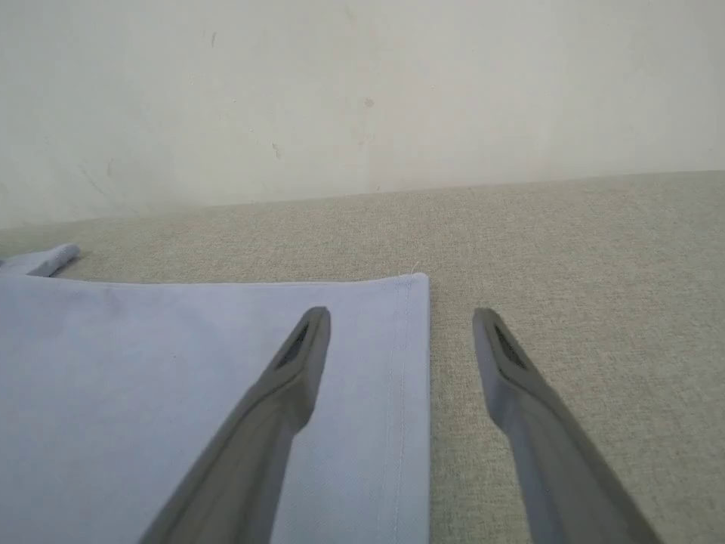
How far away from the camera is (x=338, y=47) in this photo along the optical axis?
0.418 metres

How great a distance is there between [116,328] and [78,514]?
11.4 cm

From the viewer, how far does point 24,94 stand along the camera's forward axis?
1.569 ft

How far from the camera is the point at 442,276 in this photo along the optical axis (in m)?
0.240

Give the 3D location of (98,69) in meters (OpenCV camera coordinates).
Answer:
(-0.308, -0.236, 0.453)

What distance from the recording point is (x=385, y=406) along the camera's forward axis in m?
0.177

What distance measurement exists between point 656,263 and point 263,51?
0.440 metres

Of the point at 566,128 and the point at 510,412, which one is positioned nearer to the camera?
the point at 510,412

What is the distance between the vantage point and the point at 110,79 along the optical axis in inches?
18.11

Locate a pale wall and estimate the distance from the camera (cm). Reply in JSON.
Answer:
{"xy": [406, 91], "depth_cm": 44.2}

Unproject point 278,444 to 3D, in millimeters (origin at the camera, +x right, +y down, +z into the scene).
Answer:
(-16, 33, 73)

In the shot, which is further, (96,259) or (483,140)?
(483,140)

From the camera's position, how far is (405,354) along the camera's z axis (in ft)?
0.642

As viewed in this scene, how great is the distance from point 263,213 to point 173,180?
267 mm

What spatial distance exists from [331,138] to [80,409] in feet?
1.274

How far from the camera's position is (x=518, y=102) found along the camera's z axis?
17.26 inches

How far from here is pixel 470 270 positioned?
241 millimetres

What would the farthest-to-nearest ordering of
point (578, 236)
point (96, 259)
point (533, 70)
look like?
point (533, 70) > point (96, 259) > point (578, 236)
